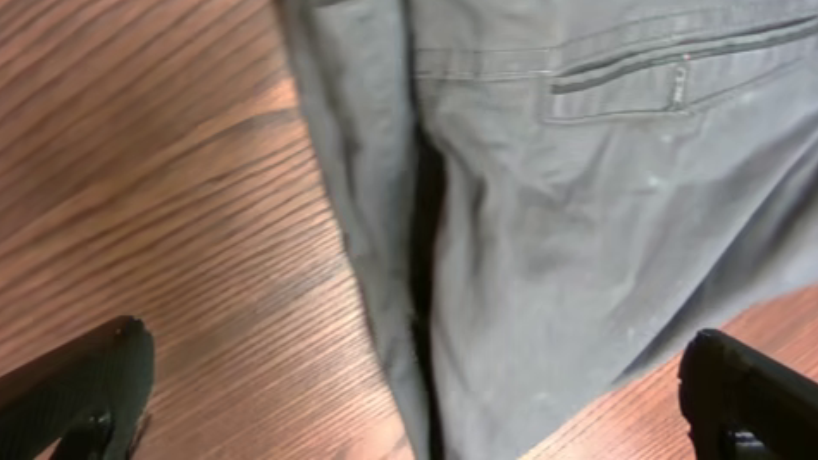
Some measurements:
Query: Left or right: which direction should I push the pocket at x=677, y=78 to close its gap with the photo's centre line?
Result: Left
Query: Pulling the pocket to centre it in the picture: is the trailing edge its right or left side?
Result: Right
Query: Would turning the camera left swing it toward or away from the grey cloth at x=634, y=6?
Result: Away from
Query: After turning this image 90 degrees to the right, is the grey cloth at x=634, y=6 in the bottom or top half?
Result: Bottom
